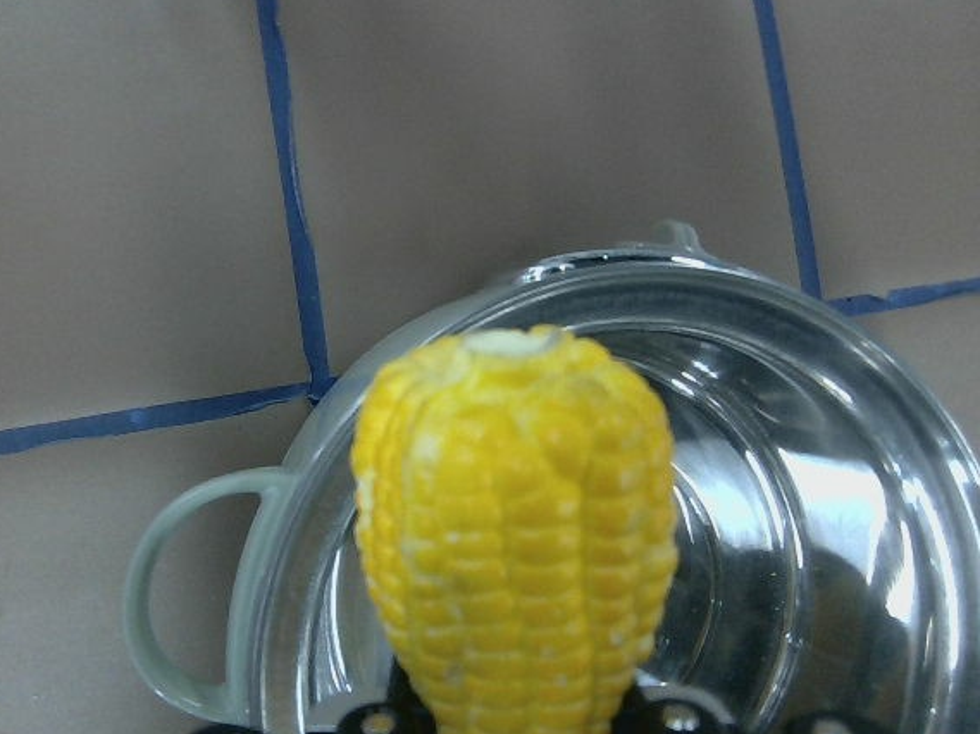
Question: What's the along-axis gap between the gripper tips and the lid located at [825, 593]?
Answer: 14.5 centimetres

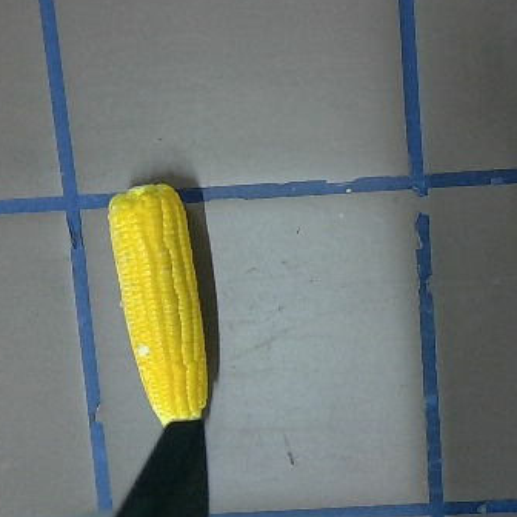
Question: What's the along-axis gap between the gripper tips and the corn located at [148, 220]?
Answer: 29.8 centimetres

